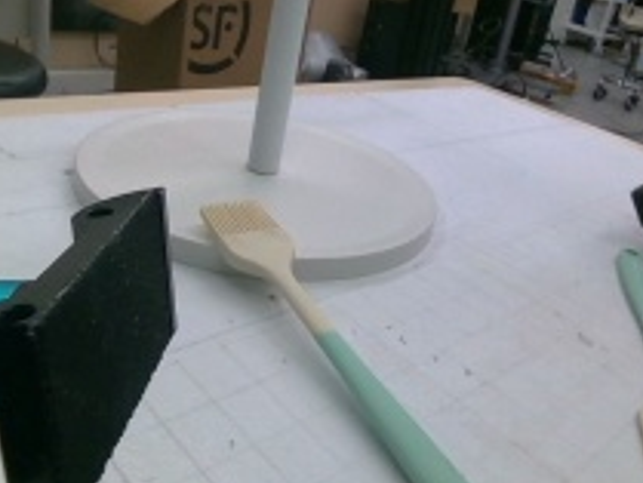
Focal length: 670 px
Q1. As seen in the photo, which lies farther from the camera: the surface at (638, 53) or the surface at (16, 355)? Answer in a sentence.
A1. Of the surface at (638, 53) and the surface at (16, 355), the one sitting further away is the surface at (638, 53).

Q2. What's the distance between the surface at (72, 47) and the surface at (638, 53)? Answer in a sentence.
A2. The real-world distance between the surface at (72, 47) and the surface at (638, 53) is approximately 330.2 cm.

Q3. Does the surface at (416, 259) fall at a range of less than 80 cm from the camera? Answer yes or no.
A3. yes

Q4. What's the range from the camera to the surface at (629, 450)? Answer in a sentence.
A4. The picture puts the surface at (629, 450) at a depth of 24.7 cm.

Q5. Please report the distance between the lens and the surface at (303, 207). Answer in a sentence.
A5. From the lens, the surface at (303, 207) is about 36.0 cm away.

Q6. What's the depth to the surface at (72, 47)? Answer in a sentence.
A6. The camera sees the surface at (72, 47) at a depth of 258.8 cm.

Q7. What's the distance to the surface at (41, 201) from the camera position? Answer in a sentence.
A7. The surface at (41, 201) is at a depth of 33.9 cm.

